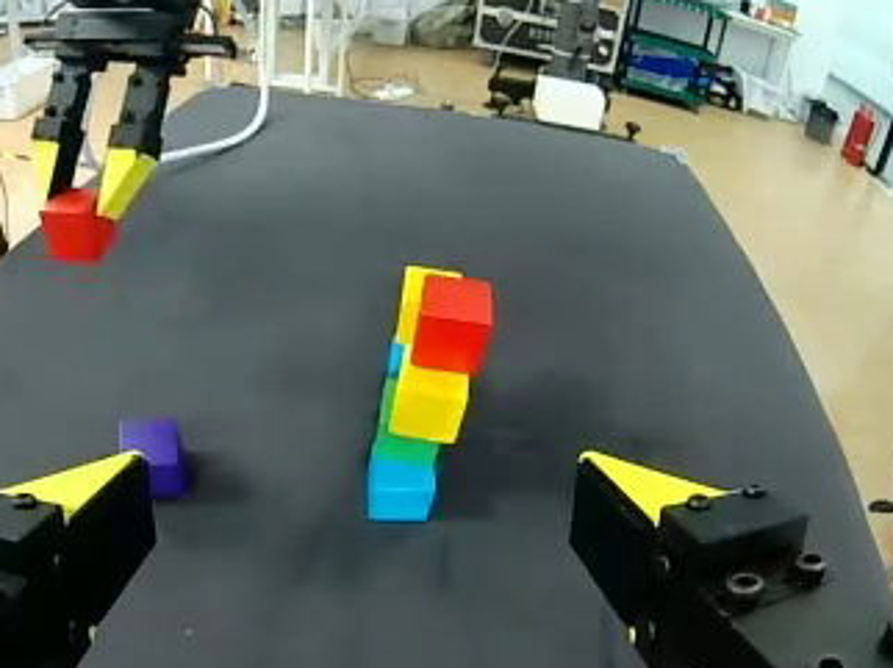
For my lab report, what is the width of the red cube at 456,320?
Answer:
3.0 cm
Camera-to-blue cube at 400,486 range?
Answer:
26.7 cm
